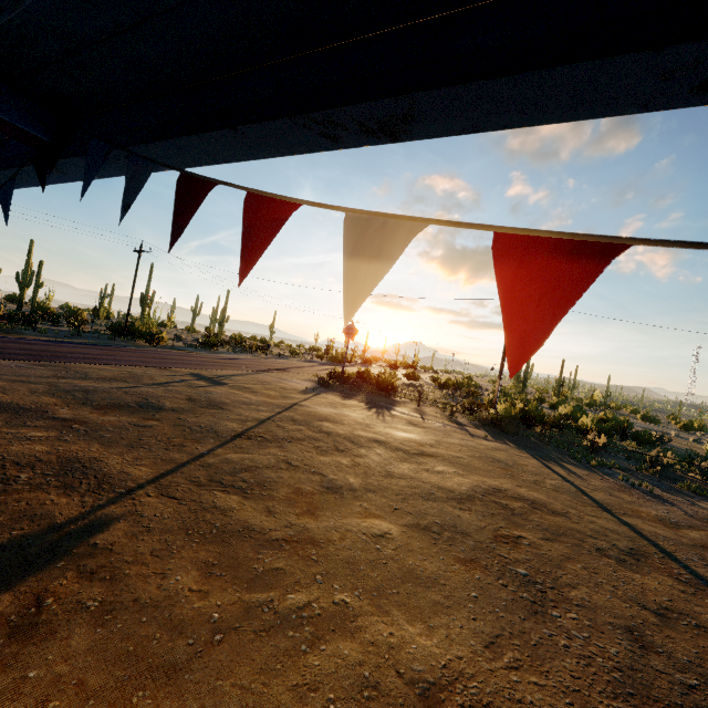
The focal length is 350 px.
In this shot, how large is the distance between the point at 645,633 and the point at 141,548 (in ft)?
23.1

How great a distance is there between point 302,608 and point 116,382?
12512 millimetres

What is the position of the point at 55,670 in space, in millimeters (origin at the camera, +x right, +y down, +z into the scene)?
(-2564, 2726, 3045)

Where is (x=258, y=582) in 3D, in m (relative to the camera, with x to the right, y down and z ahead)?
(-1.24, 2.96, 4.59)

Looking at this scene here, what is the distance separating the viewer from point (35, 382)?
11.2m

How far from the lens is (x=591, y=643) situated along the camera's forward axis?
4.58 m

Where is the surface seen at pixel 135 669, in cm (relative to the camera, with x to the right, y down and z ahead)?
(-197, 285, 320)

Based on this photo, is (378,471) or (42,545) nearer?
(42,545)

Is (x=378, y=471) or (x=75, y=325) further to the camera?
(x=75, y=325)

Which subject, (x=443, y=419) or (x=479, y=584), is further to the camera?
(x=443, y=419)

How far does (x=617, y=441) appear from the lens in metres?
26.4

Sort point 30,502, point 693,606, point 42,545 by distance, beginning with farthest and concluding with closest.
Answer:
point 693,606 → point 30,502 → point 42,545

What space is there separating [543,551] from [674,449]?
29.0m

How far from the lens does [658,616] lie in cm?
543

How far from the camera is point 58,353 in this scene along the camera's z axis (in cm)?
1662

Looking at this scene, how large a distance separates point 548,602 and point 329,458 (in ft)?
19.2

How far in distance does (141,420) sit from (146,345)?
879 inches

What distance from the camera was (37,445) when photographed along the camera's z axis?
23.6ft

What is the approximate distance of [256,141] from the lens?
165 centimetres

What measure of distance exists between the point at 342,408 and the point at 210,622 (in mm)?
13439

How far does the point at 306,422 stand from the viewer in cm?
1329

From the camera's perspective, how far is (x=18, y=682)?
291 centimetres

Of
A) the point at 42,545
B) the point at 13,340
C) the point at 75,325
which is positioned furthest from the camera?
the point at 75,325
